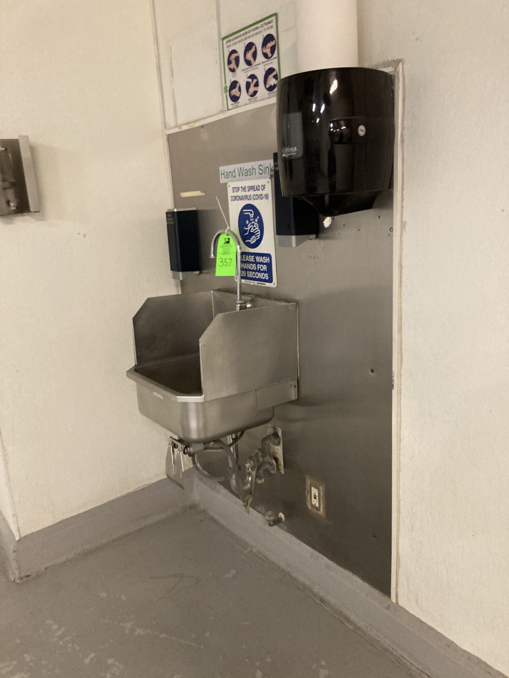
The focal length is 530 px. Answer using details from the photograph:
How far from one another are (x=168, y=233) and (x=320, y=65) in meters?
0.89

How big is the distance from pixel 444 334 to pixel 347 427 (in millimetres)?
409

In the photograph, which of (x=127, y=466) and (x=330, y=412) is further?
(x=127, y=466)

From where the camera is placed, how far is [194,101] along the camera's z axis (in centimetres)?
172

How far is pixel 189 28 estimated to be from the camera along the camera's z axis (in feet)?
5.45

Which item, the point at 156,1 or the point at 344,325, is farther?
the point at 156,1

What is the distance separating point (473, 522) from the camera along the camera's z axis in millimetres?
1189

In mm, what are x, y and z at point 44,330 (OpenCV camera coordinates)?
(-695, -29, 1760)

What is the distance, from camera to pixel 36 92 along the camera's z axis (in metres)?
1.63

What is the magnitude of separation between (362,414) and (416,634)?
0.57 metres

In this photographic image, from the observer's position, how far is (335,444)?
150 cm

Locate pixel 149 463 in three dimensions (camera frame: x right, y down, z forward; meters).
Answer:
(-0.41, 0.49, 2.09)

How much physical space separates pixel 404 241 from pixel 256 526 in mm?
1152

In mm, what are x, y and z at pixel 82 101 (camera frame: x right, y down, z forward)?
(-555, -766, 1721)

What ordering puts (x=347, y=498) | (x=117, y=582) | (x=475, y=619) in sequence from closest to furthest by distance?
(x=475, y=619)
(x=347, y=498)
(x=117, y=582)

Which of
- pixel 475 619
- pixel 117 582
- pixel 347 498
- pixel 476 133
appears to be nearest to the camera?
pixel 476 133

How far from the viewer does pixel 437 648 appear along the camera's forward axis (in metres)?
1.31

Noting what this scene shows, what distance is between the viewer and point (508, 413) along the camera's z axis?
3.52ft

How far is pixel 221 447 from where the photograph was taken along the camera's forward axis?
1636 millimetres

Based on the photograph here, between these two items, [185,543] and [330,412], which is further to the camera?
[185,543]

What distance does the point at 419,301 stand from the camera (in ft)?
3.91

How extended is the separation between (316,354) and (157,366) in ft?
1.94

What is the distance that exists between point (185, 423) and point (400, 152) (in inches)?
34.1
